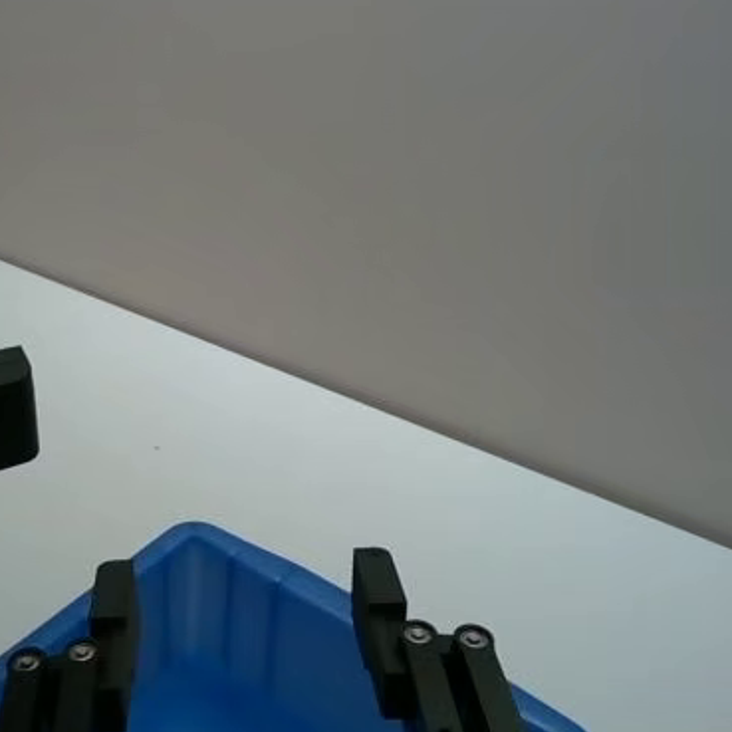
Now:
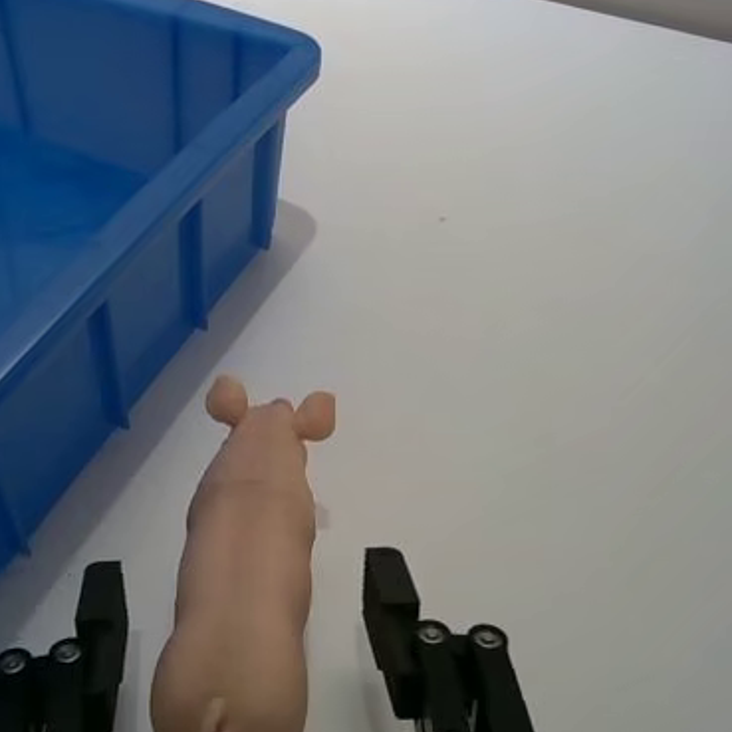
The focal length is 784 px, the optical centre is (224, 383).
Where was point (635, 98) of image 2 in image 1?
out of view
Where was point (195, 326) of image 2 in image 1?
out of view
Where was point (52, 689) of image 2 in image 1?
on the gripper
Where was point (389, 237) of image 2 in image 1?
out of view
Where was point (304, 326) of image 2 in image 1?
out of view
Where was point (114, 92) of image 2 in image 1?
[369, 708]
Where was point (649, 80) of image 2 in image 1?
out of view
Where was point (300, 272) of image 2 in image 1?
out of view
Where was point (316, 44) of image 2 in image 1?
out of view
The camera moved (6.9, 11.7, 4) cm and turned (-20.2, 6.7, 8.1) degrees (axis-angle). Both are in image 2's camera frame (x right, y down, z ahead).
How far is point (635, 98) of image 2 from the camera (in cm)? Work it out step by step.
Same point in image 1: out of view, so can't triangulate
Estimated depth ≈ 36.2 cm
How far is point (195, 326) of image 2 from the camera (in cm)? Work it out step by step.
Same point in image 1: out of view, so can't triangulate
Estimated depth ≈ 26.6 cm
